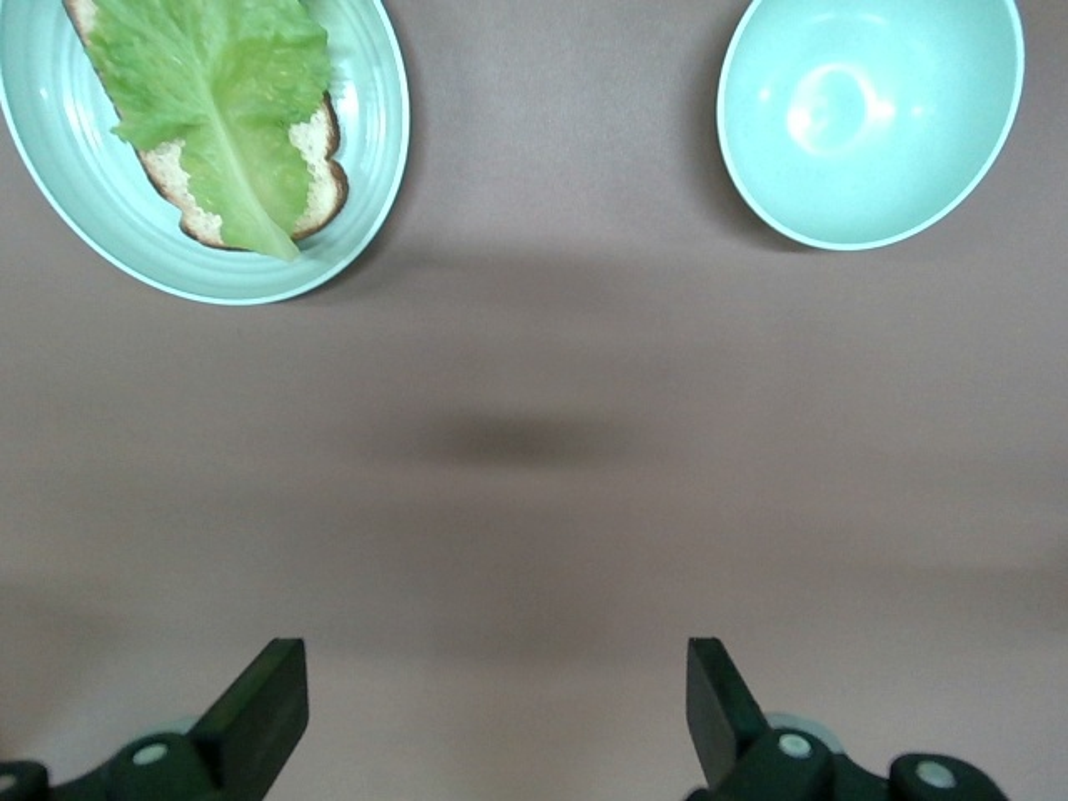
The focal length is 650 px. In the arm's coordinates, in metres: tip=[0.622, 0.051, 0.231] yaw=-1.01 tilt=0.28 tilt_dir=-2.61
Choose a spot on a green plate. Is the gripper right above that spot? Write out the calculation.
Green plate: pixel (57, 107)
Spot straight below the gripper: (523, 370)
Offset right in the picture ~ -0.233 m
Offset up in the picture ~ 0.148 m
Picture right, in the arm's axes = (cos(yaw), sin(yaw)) = (cos(-1.01), sin(-1.01)) = (0.532, -0.847)
Picture up, in the arm's axes = (-sin(yaw), cos(yaw)) = (0.847, 0.532)
Move = offset right * picture right + offset up * picture up = -0.233 * (0.532, -0.847) + 0.148 * (0.847, 0.532) = (0.001, 0.276) m
Goal = tip + move = (0.622, 0.051) + (0.001, 0.276) = (0.623, 0.327) m
Distance to move = sqrt(0.001**2 + 0.276**2) = 0.276 m
Lined up (within 0.02 m)? 0.276 >= 0.02, so no
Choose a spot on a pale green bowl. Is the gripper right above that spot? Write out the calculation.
Pale green bowl: pixel (865, 112)
Spot straight below the gripper: (523, 370)
Offset right in the picture ~ 0.179 m
Offset up in the picture ~ 0.138 m
Picture right, in the arm's axes = (cos(yaw), sin(yaw)) = (cos(-1.01), sin(-1.01)) = (0.532, -0.847)
Picture up, in the arm's axes = (-sin(yaw), cos(yaw)) = (0.847, 0.532)
Move = offset right * picture right + offset up * picture up = 0.179 * (0.532, -0.847) + 0.138 * (0.847, 0.532) = (0.212, -0.078) m
Goal = tip + move = (0.622, 0.051) + (0.212, -0.078) = (0.834, -0.027) m
Distance to move = sqrt(0.212**2 + (-0.078)**2) = 0.226 m
Lined up (within 0.02 m)? 0.226 >= 0.02, so no
